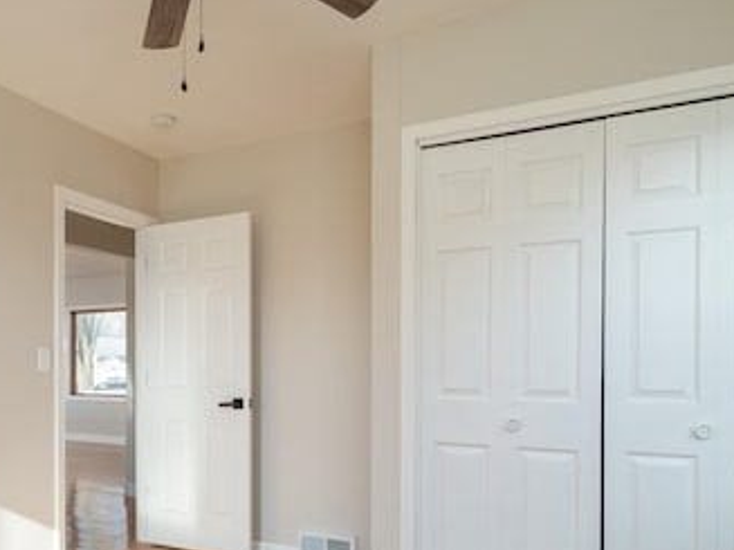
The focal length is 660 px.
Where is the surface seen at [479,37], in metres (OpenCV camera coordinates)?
(0.44, -0.98, 2.87)

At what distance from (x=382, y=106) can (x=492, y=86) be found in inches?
18.6

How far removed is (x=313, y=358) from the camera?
3.96 meters

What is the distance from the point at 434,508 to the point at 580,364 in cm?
84

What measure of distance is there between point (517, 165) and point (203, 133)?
6.73 ft

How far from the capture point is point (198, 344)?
402 cm

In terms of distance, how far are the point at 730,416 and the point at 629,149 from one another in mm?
1017

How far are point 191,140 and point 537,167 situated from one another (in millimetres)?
2261

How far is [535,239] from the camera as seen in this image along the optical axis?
2.77 m

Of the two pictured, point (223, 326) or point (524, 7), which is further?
point (223, 326)

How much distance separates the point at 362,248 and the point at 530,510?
68.4 inches

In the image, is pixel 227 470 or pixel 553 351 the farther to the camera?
pixel 227 470

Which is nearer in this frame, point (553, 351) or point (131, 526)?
point (553, 351)

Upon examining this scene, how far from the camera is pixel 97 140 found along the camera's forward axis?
150 inches

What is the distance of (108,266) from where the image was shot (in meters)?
8.39

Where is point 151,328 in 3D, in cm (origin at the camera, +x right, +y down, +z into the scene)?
(-143, 36, 416)

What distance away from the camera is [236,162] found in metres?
4.25

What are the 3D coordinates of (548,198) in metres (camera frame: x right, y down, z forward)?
(0.69, -0.30, 2.77)

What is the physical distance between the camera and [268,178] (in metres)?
4.16

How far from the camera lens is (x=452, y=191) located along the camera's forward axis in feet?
9.53

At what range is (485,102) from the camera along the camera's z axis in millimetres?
2840
